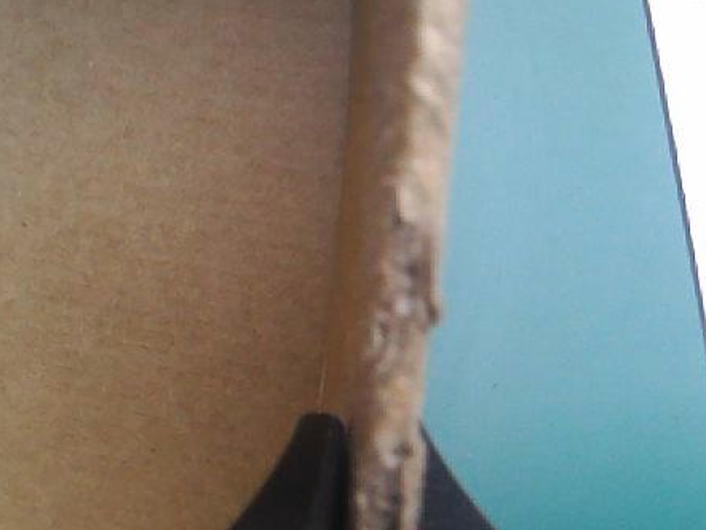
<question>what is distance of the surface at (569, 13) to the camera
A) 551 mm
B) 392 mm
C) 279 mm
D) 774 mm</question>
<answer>C) 279 mm</answer>
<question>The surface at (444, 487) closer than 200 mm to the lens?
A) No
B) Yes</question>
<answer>B) Yes</answer>
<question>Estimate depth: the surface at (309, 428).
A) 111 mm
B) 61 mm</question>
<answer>A) 111 mm</answer>
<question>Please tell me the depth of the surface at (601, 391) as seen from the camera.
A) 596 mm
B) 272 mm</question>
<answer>B) 272 mm</answer>
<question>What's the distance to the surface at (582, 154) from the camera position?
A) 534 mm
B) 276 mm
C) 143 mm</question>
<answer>B) 276 mm</answer>
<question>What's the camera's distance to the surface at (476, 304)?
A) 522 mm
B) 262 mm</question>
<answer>B) 262 mm</answer>
